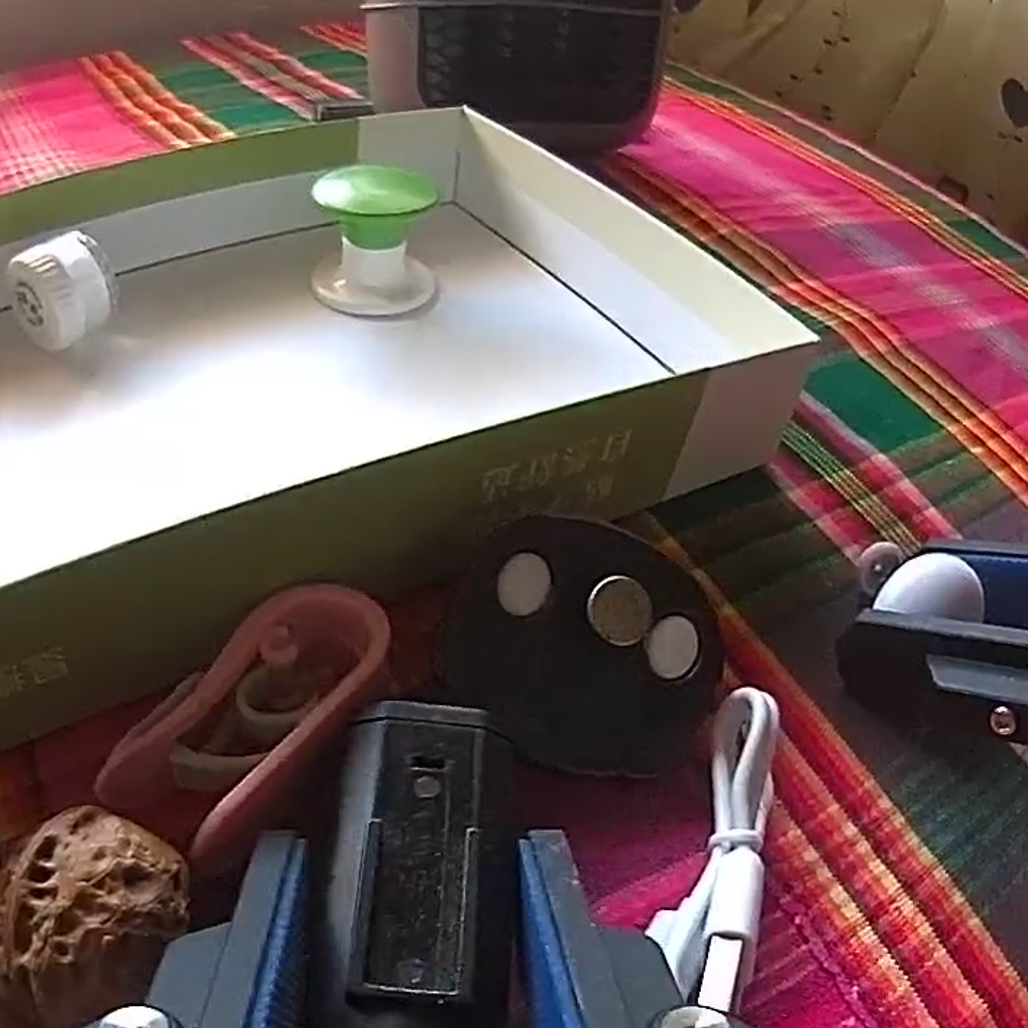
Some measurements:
> If a visual-servo error is the white round cap seen at (61,291)'s pixel position minus the black disc's, does the x part of that error point right or left?
1) left
2) right
1)
> First claim: the reddish clip is not nearer the camera than the green knob. Second claim: the green knob is not nearer the camera than the reddish clip. Which is mistaken, the first claim or the second claim?
1) the second claim
2) the first claim
2)
> Comparing closeness to the camera, which of these claims is accurate: the reddish clip is nearer or the green knob is nearer?
1) the green knob is nearer
2) the reddish clip is nearer
2)
> Does nudging the green knob on its right side, as the camera sees it, move it closer or farther, relative to the black disc?
1) closer
2) farther
2)
> Suppose the frame gets spun around a half turn. Would the white round cap seen at (61,291) then be to the right or left of the green knob?
1) left
2) right
2)
